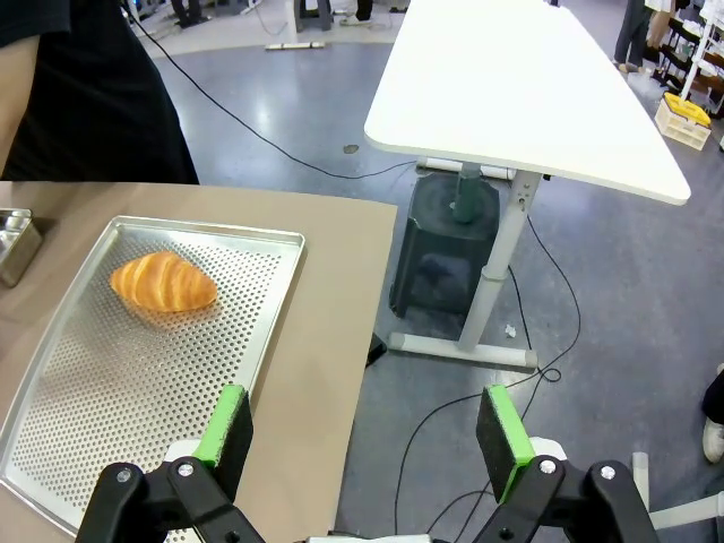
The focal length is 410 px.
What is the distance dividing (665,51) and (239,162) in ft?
11.589

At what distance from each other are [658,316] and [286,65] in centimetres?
288.4

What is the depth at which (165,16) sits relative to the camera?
4370 mm

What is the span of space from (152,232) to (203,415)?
284 millimetres

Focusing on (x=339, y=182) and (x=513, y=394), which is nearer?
(x=513, y=394)

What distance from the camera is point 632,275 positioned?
1525 millimetres

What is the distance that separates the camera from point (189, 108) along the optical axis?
245.0cm

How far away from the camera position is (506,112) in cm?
66.9

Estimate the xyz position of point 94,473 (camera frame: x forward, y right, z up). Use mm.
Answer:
(320, -274, -197)

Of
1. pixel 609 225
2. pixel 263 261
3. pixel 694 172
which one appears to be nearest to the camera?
pixel 263 261

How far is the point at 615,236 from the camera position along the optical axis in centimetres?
165.3

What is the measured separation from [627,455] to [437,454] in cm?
67.8

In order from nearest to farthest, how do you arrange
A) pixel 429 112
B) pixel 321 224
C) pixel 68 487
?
pixel 68 487, pixel 321 224, pixel 429 112

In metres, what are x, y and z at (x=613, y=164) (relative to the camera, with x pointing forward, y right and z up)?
(0.583, 0.425, 0.195)

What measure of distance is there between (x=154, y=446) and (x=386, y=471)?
0.943 metres

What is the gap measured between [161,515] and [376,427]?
121.4 centimetres

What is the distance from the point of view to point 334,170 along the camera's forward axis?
1.970m

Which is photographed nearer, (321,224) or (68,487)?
(68,487)

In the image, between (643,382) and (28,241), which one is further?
(643,382)

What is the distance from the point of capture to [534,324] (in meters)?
1.412

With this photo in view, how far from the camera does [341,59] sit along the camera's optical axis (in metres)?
2.789

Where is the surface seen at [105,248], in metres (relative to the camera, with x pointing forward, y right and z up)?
(0.499, -0.363, 0.045)

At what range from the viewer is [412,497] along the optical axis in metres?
1.094
